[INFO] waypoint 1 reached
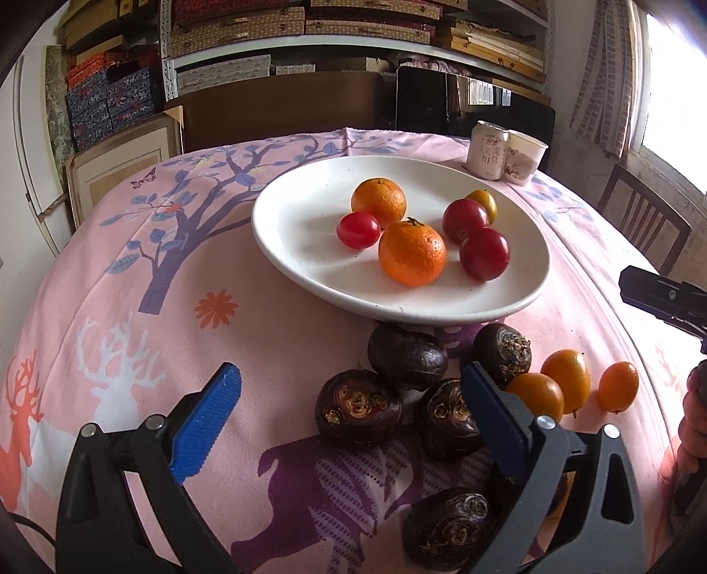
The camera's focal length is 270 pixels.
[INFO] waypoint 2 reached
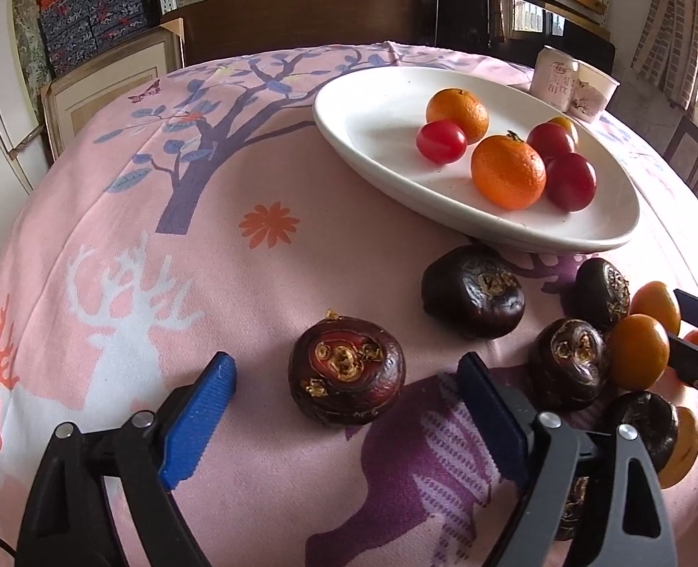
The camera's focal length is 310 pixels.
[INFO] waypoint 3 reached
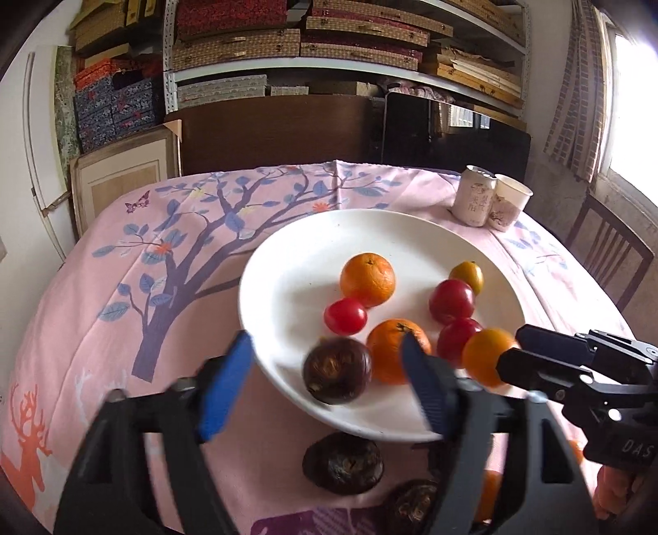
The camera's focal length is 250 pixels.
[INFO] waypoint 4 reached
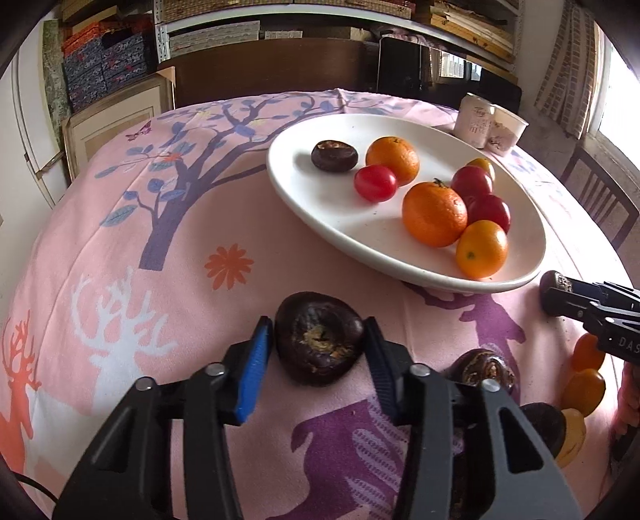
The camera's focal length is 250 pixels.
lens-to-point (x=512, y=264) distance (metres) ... 0.142
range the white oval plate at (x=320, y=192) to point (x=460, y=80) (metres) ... 2.462
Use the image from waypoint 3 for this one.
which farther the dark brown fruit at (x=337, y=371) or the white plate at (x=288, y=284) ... white plate
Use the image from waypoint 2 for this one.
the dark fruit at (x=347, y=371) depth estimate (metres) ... 0.097
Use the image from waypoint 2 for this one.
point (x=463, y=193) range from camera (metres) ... 0.170
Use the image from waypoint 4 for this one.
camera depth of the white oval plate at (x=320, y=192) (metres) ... 0.188
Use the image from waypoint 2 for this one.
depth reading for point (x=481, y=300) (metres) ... 0.113
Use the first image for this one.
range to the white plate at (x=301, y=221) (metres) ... 0.234
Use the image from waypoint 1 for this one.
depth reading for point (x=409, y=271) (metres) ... 0.164
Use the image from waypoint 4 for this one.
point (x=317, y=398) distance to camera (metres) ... 0.105
